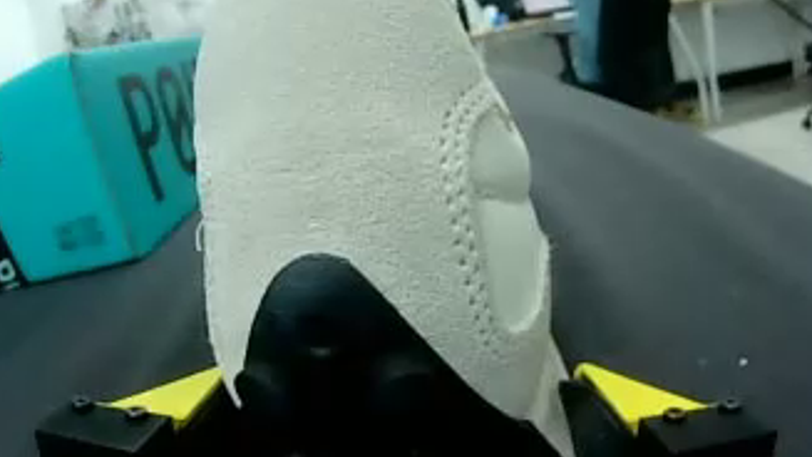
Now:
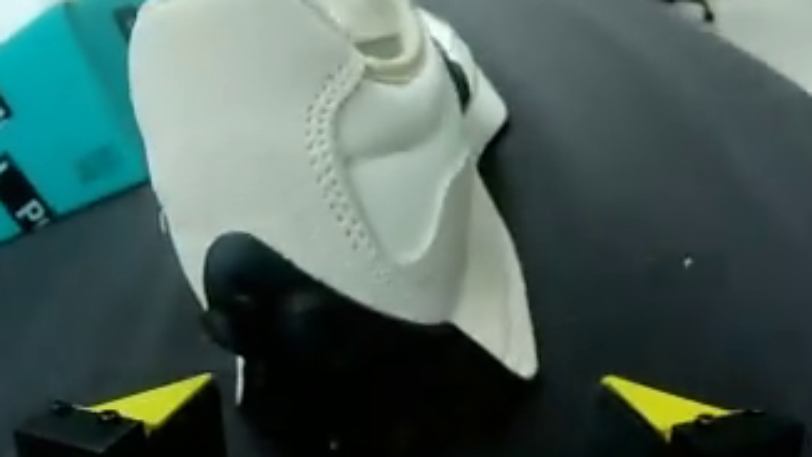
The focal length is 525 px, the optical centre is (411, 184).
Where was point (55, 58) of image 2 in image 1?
[53, 111]
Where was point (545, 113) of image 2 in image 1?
[570, 220]
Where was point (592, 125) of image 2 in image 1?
[623, 232]
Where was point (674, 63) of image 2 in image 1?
[698, 174]
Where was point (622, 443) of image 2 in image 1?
on the gripper
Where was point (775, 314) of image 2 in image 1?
out of view
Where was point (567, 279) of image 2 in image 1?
hidden
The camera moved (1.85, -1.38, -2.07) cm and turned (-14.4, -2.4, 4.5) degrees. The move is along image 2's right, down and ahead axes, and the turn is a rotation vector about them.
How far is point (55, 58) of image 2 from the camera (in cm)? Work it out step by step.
Match in image 1: (53, 111)
Lens distortion: too large to triangulate
Depth by eye ≈ 31.2 cm
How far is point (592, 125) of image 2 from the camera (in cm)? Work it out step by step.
Match in image 1: (623, 232)
Lens distortion: too large to triangulate
Depth by eye ≈ 23.6 cm
